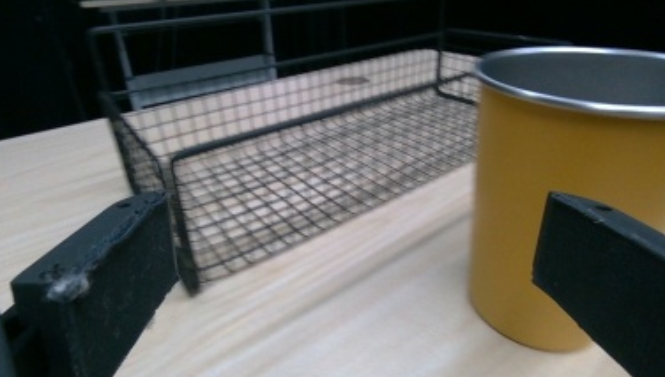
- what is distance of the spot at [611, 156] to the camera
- 4.5 inches
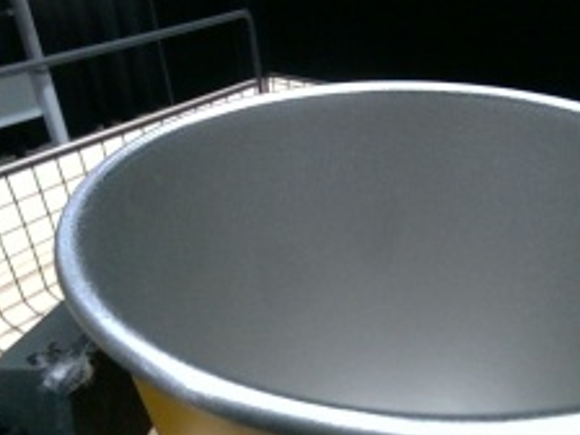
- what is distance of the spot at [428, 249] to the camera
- 3.8 inches
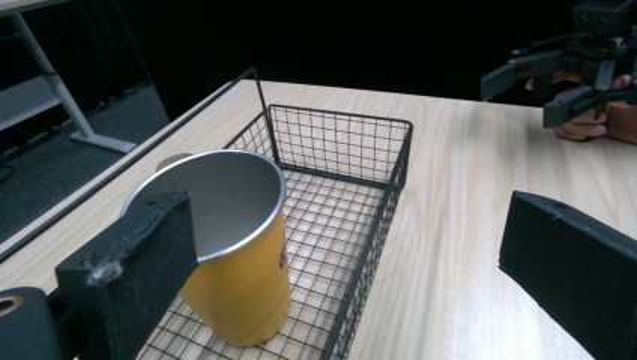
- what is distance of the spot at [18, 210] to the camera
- 55.4 inches
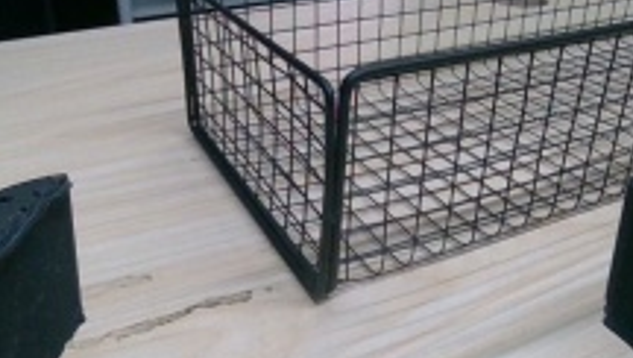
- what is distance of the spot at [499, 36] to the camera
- 18.5 inches
